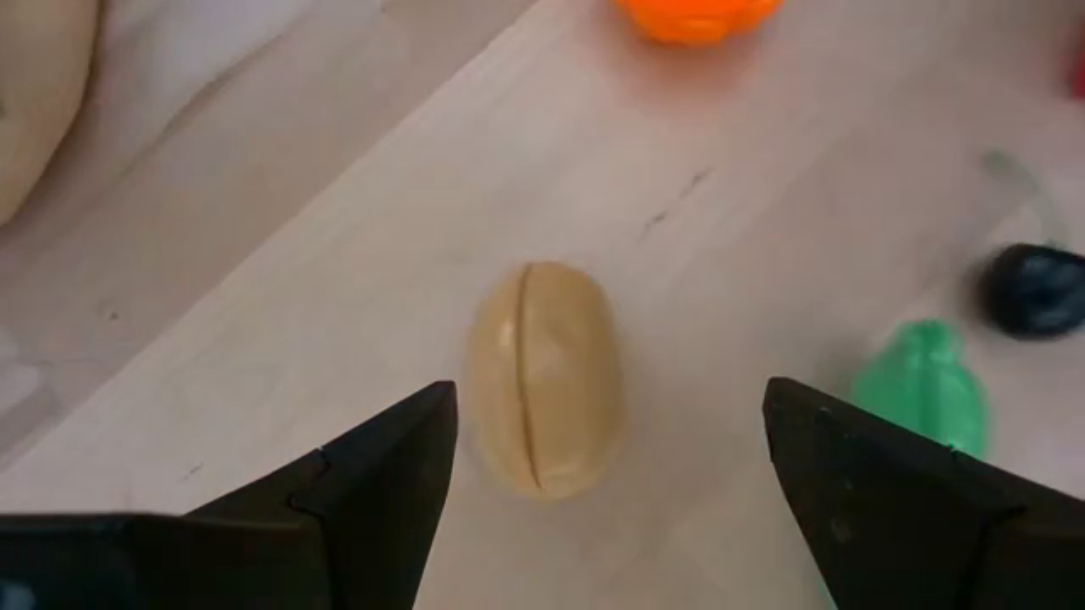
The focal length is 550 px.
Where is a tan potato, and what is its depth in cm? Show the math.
Pixel: (545, 373)
Endpoints: (543, 263), (543, 497)
Size in the image = 497 − 263 = 234 px
Physical size ≈ 5.1 cm
Depth = focal length × physical size ÷ size in the image = 550 × 5.1 ÷ 234 = 12.0 cm
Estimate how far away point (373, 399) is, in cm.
13.9
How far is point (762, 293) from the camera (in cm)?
14.6
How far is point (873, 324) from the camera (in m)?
0.14
